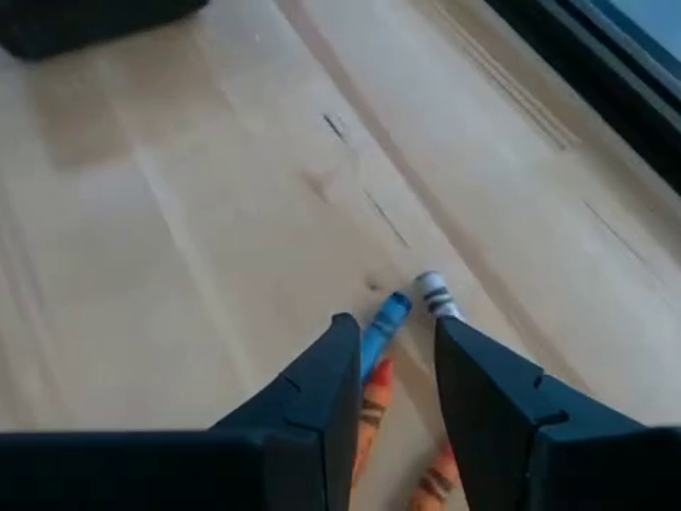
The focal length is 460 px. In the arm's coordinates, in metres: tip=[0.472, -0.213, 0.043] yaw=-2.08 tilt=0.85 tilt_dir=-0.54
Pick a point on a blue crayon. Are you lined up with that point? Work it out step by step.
Blue crayon: at (390, 314)
Spot straight below the gripper: (388, 375)
Error right in the image ~ 0.000 m
Error up in the image ~ 0.020 m
Image right, in the arm's axes = (cos(yaw), sin(yaw)) = (cos(-2.08), sin(-2.08)) = (-0.487, -0.873)
Image up, in the arm's axes = (-sin(yaw), cos(yaw)) = (0.873, -0.487)
Move = error right * image right + error up * image up = 0.000 * (-0.487, -0.873) + 0.020 * (0.873, -0.487) = (0.017, -0.010) m
Goal = tip + move = (0.472, -0.213) + (0.017, -0.010) = (0.489, -0.223) m
Distance to move = sqrt(0.017**2 + (-0.010)**2) = 0.01972 m
Lined up (within 0.02 m)? 0.01972 < 0.02, so yes
